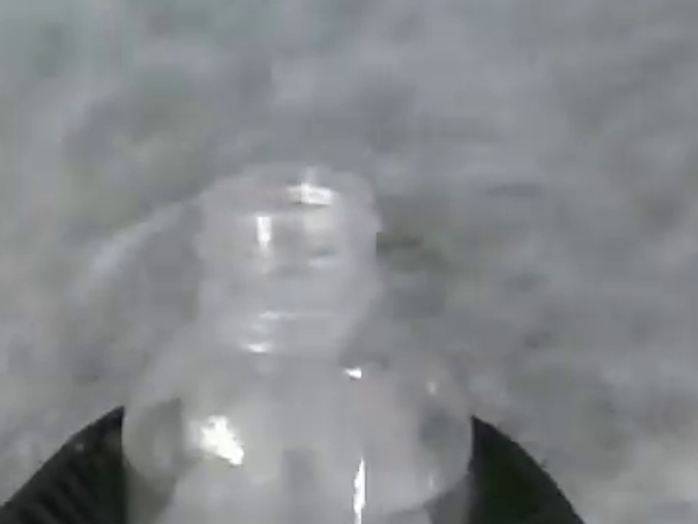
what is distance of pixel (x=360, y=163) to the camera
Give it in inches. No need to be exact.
4 inches
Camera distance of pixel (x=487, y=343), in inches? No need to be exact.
5 inches
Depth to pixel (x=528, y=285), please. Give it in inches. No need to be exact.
5 inches
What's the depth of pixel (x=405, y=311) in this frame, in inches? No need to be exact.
5 inches
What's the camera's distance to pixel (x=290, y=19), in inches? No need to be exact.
4 inches
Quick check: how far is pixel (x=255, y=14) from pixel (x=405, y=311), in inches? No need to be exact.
2 inches
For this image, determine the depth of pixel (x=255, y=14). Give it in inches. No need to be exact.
4 inches
